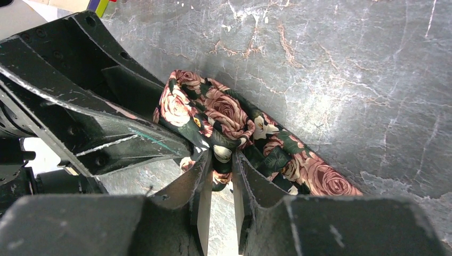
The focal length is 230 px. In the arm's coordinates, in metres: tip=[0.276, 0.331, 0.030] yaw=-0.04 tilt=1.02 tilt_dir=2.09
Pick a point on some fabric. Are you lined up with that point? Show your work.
Fabric: pixel (203, 110)
Spot straight below the gripper: (244, 149)
Gap right in the image ≈ -0.004 m
Gap up in the image ≈ 0.029 m
Image right, in the arm's axes = (cos(yaw), sin(yaw)) = (cos(-0.04), sin(-0.04)) = (0.999, -0.040)
Image up, in the arm's axes = (-sin(yaw), cos(yaw)) = (0.040, 0.999)
Move = gap right × image right + gap up × image up = -0.004 × (0.999, -0.040) + 0.029 × (0.040, 0.999) = (-0.003, 0.029) m
Target = tip + move = (0.276, 0.331) + (-0.003, 0.029) = (0.273, 0.360) m
Length of the move = √((-0.003)² + 0.029²) = 0.029 m
Lined up (within 0.02 m)? 0.029 ≥ 0.02, so no
